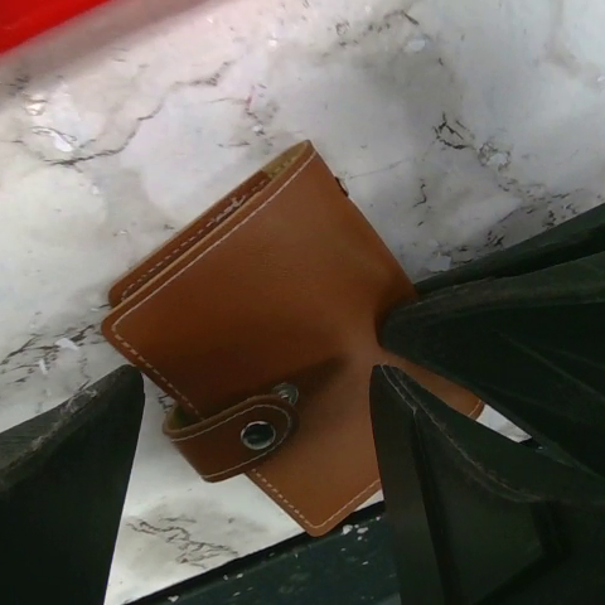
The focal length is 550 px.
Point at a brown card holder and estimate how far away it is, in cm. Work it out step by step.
Location: (251, 308)
Opposite edges: (172, 440), (401, 271)
Apparent size = sqrt((401 - 172)^2 + (440 - 271)^2) = 285 px
Real size ≈ 8.4 cm
Distance = focal length * real size / apparent size = 550 * 8.4 / 285 = 16.2 cm
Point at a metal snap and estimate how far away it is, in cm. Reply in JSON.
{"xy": [259, 431], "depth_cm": 15.8}
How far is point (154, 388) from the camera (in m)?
0.17
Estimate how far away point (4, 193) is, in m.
0.14
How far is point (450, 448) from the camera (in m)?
0.09
